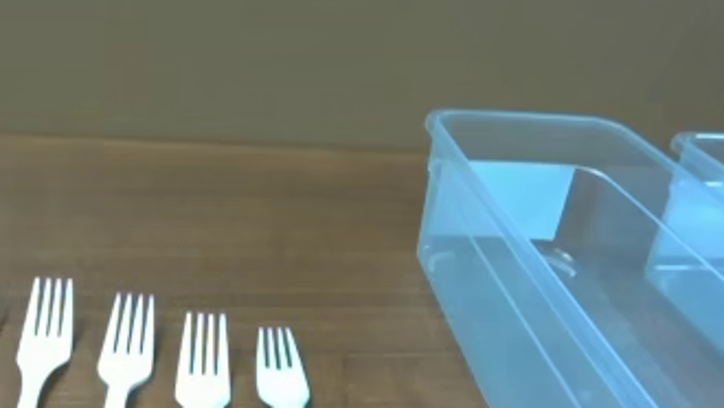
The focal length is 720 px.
Q1. From where this photo was taken, how far away is pixel (275,14) (m)? Number only.
A1. 0.581

Q2. Can you tell how far pixel (444,253) is from the camera (m)? Number only.
A2. 0.445

Q3. Measure how far pixel (275,14) and pixel (720,400) are from each other. I need it in m. Number only.
A3. 0.405

Q4. Distance, pixel (389,310) to pixel (58,20) (m)? Number only.
A4. 0.354

Q5. the depth at pixel (389,310) (m)? Number only.
A5. 0.439

Q6. So is pixel (58,20) further from the camera than 0.2 m, would you say?
A6. Yes.

Q7. please estimate depth for pixel (707,207)
I need it in m. Number only.
A7. 0.443

